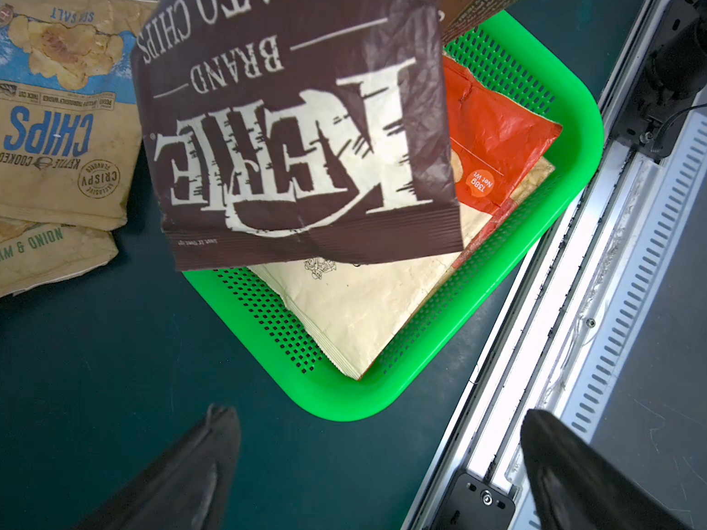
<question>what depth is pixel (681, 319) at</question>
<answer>32.3 centimetres from the camera.</answer>
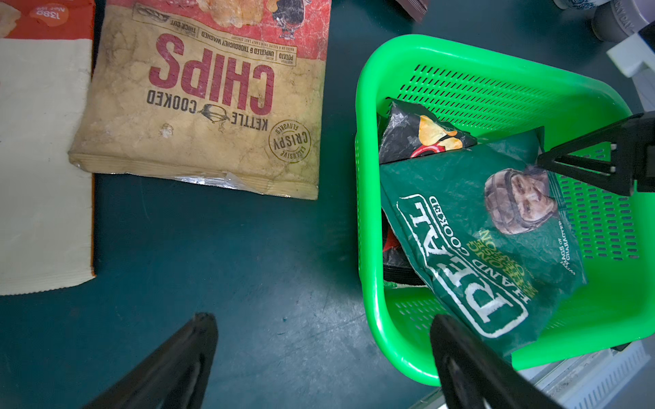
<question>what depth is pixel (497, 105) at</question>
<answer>25.6 centimetres from the camera.</answer>
